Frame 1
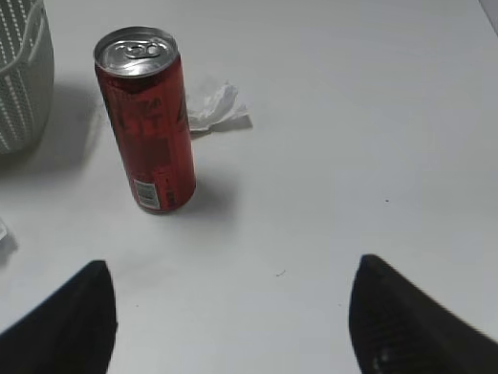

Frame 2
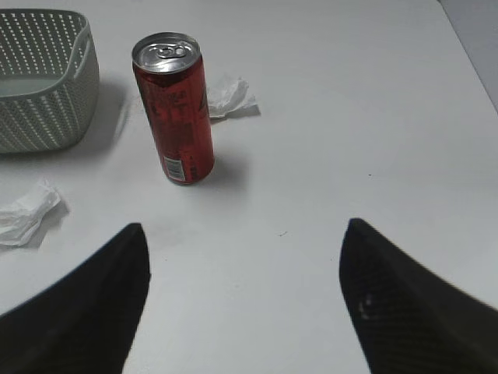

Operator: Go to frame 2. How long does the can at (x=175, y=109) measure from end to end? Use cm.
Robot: Around 14.6 cm, longest side.
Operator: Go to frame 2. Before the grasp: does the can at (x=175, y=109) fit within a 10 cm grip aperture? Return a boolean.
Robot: True
